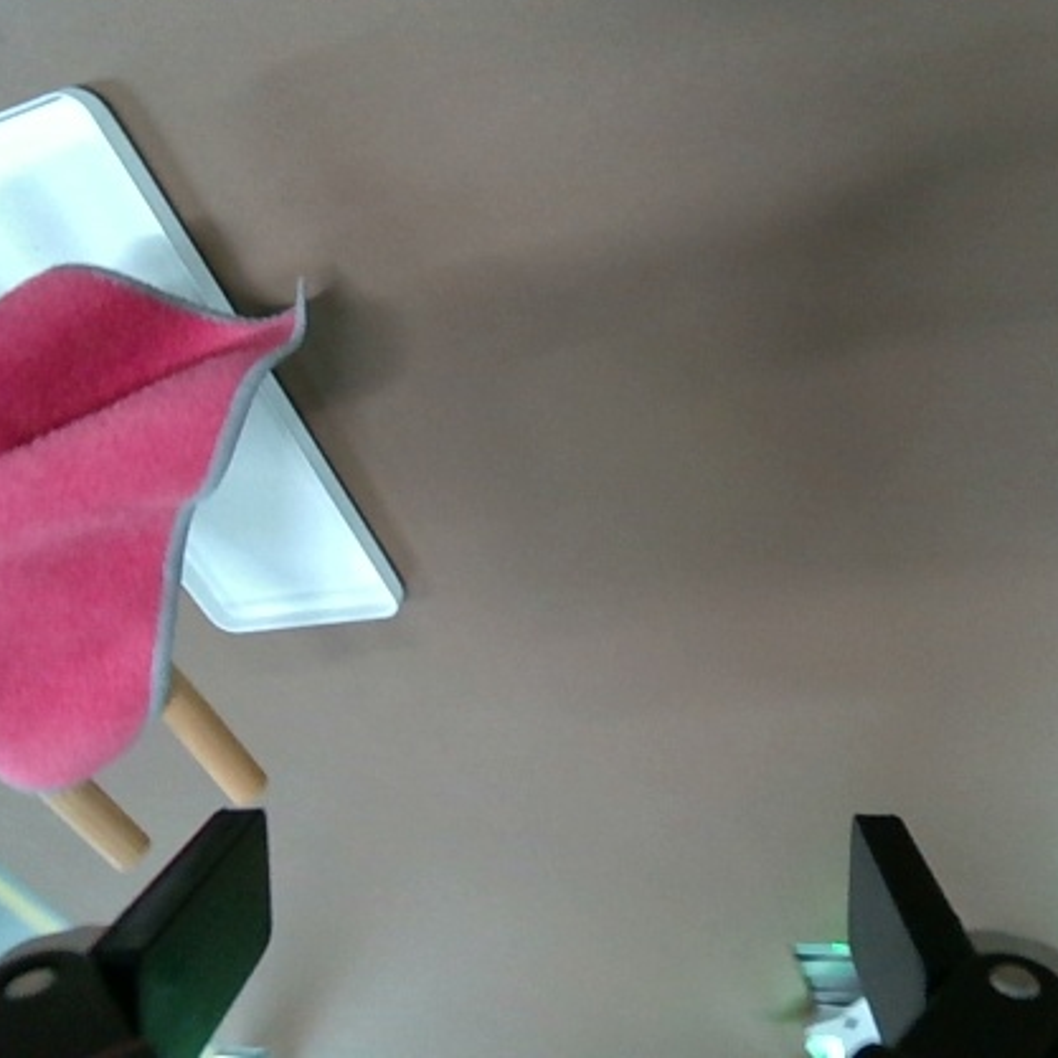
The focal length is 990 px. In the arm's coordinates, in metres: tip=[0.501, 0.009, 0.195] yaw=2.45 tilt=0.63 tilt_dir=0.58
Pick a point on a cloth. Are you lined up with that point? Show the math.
Cloth: pixel (6, 480)
Where the gripper would land, going straight down: (721, 267)
Offset right in the picture ≈ -0.188 m
Offset up in the picture ≈ -0.026 m
Picture right, in the arm's axes = (cos(yaw), sin(yaw)) = (cos(2.45), sin(2.45)) = (-0.770, 0.638)
Picture up, in the arm's axes = (-sin(yaw), cos(yaw)) = (-0.638, -0.770)
Move = offset right · picture right + offset up · picture up = -0.188 · (-0.770, 0.638) + (-0.026) · (-0.638, -0.770) = (0.161, -0.100) m
New position = tip + move = (0.501, 0.009) + (0.161, -0.100) = (0.662, -0.091) m
Distance to move = √(0.161² + (-0.100)²) = 0.190 m
Lined up (within 0.02 m)? 0.190 ≥ 0.02, so no
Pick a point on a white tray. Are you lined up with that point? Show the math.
White tray: pixel (19, 194)
Where the gripper would land, going straight down: (721, 267)
Offset right in the picture ≈ -0.252 m
Offset up in the picture ≈ 0.008 m
Picture right, in the arm's axes = (cos(yaw), sin(yaw)) = (cos(2.45), sin(2.45)) = (-0.770, 0.638)
Picture up, in the arm's axes = (-sin(yaw), cos(yaw)) = (-0.638, -0.770)
Move = offset right · picture right + offset up · picture up = -0.252 · (-0.770, 0.638) + 0.008 · (-0.638, -0.770) = (0.189, -0.167) m
New position = tip + move = (0.501, 0.009) + (0.189, -0.167) = (0.690, -0.158) m
Distance to move = √(0.189² + (-0.167)²) = 0.252 m
Lined up (within 0.02 m)? 0.252 ≥ 0.02, so no
